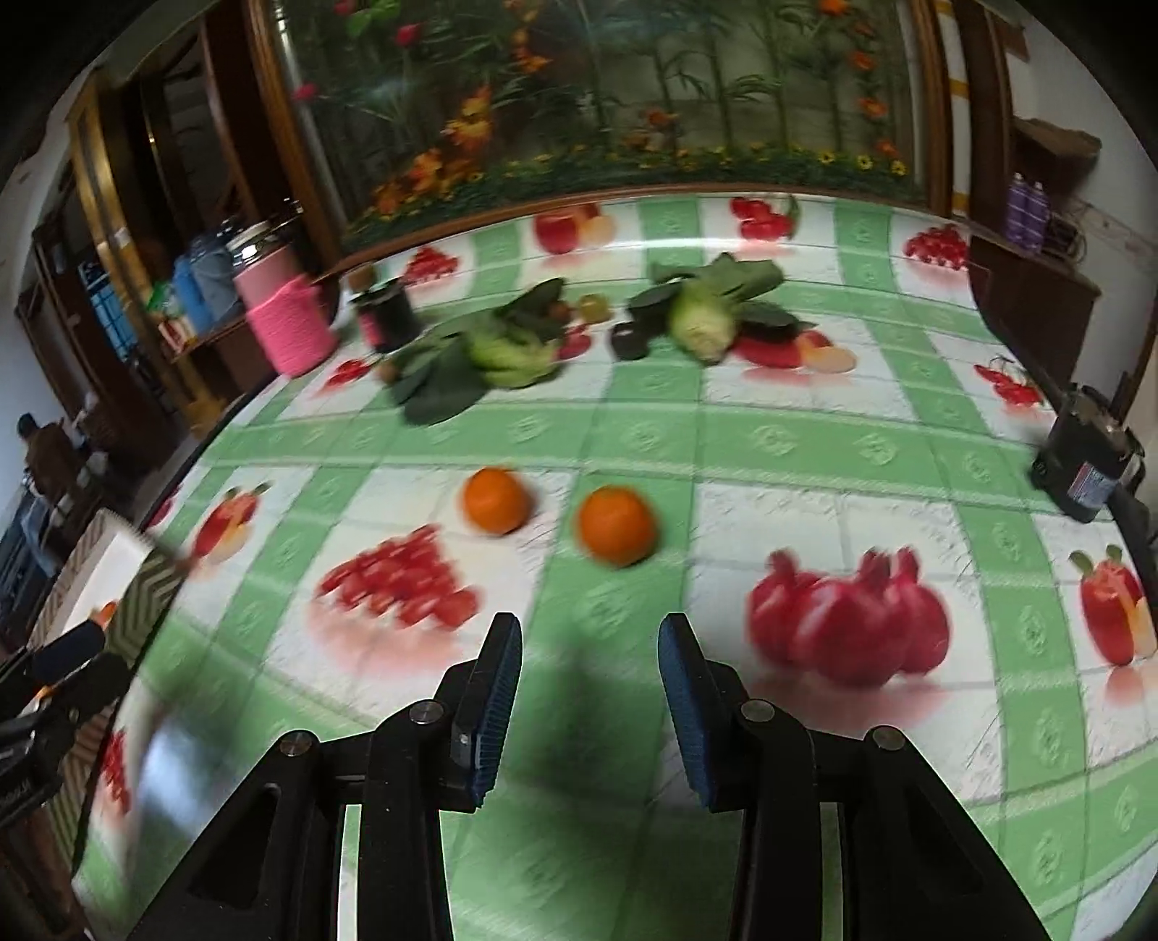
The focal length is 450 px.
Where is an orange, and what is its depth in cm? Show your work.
Pixel: (616, 524)
Opposite edges: (590, 494), (642, 558)
Apparent size = sqrt((642 - 590)^2 + (558 - 494)^2) = 82 px
True size: about 3.1 cm
Distance from the camera = focal length * true size / apparent size = 450 * 3.1 / 82 = 17.0 cm
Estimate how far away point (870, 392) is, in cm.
22.7
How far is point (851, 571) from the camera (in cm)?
15.7
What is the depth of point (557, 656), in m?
0.16
